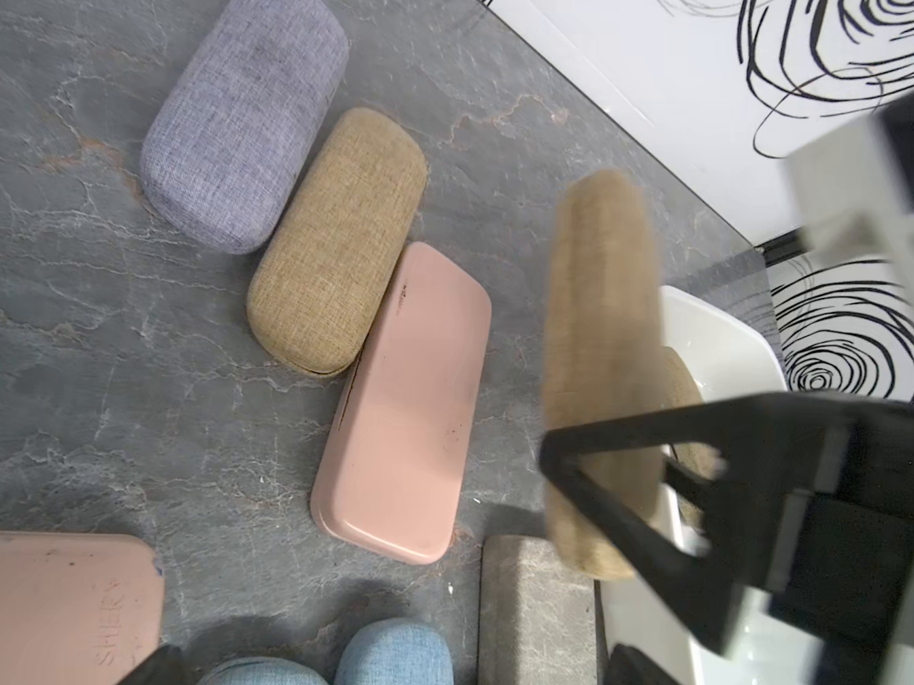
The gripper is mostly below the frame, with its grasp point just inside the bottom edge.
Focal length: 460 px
> In gripper-forward terms, how far away is the pink case at [387, 485] from the tips? Roughly is fine.
Roughly 11 cm ahead of the tips.
